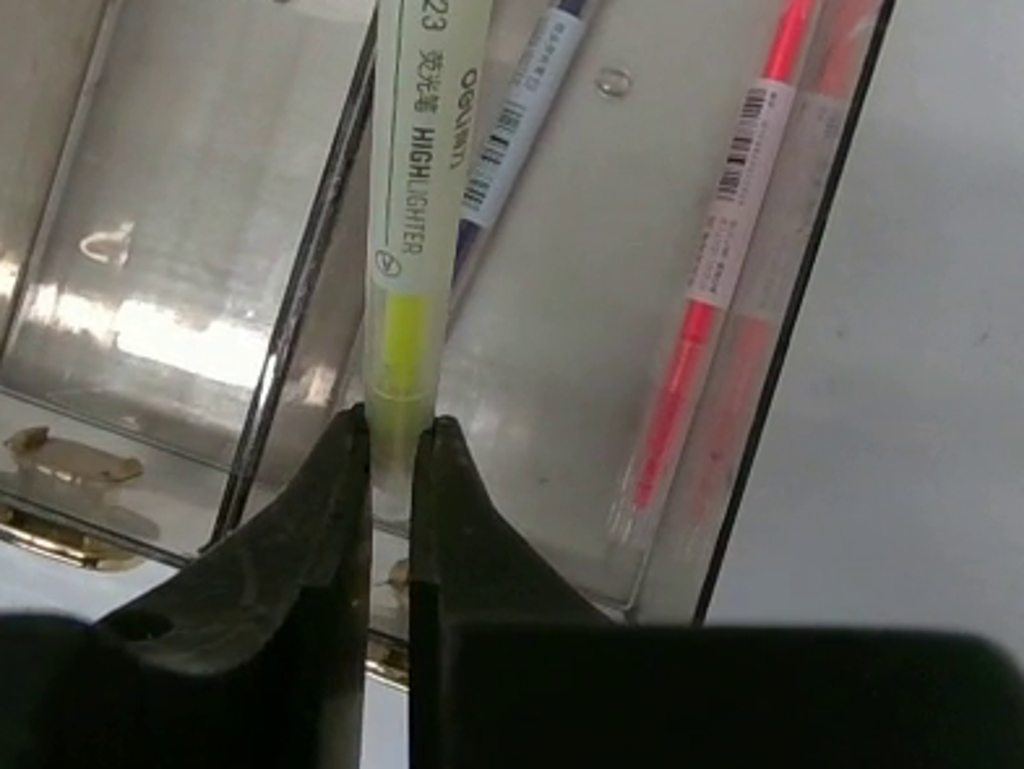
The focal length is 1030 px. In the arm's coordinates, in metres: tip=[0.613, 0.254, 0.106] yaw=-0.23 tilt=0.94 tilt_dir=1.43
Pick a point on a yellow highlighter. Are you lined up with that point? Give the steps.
Yellow highlighter: at (426, 82)
Where the gripper would land if lowered vertically: (457, 417)
Offset right in the image ≈ 0.012 m (as if seen from straight overhead; perspective puts the point's pixel left of the landing spot)
Offset up in the image ≈ 0.038 m
Image right, in the arm's axes = (cos(yaw), sin(yaw)) = (cos(-0.23), sin(-0.23)) = (0.974, -0.228)
Image up, in the arm's axes = (-sin(yaw), cos(yaw)) = (0.228, 0.974)
Move = offset right · image right + offset up · image up = 0.012 · (0.974, -0.228) + 0.038 · (0.228, 0.974) = (0.020, 0.034) m
Target = tip + move = (0.613, 0.254) + (0.020, 0.034) = (0.633, 0.288) m
Length of the move = √(0.020² + 0.034²) = 0.039 m
Lined up (within 0.02 m)? 0.039 ≥ 0.02, so no
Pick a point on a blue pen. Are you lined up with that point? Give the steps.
Blue pen: at (553, 29)
Where the gripper would land if lowered vertically: (457, 417)
Offset right in the image ≈ 0.022 m
Offset up in the image ≈ 0.085 m
Image right, in the arm's axes = (cos(yaw), sin(yaw)) = (cos(-0.23), sin(-0.23)) = (0.974, -0.228)
Image up, in the arm's axes = (-sin(yaw), cos(yaw)) = (0.228, 0.974)
Move = offset right · image right + offset up · image up = 0.022 · (0.974, -0.228) + 0.085 · (0.228, 0.974) = (0.041, 0.078) m
Target = tip + move = (0.613, 0.254) + (0.041, 0.078) = (0.654, 0.332) m
Length of the move = √(0.041² + 0.078²) = 0.088 m
Lined up (within 0.02 m)? 0.088 ≥ 0.02, so no
